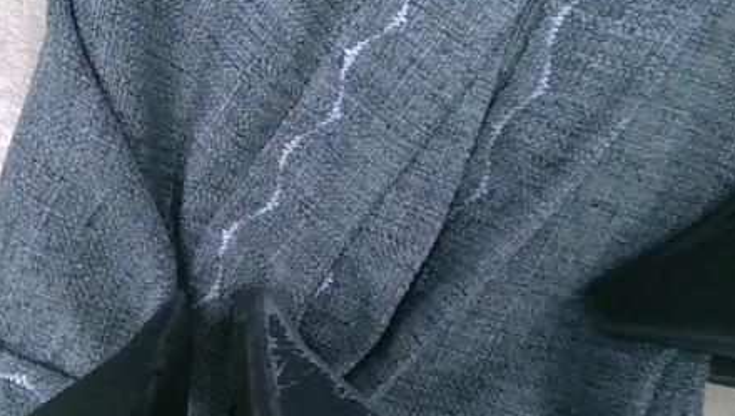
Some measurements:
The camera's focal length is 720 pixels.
* **direct distance the spot at 316,169–the spot at 448,17 (mm):** 39
* **depth reading for the spot at 455,206 (mm):** 151
* **depth to the spot at 354,45 (mm):** 139
* **the spot at 448,17/the spot at 538,351 closer to camera:** spot at 448,17
* **camera depth of the spot at 316,169 (mm):** 144
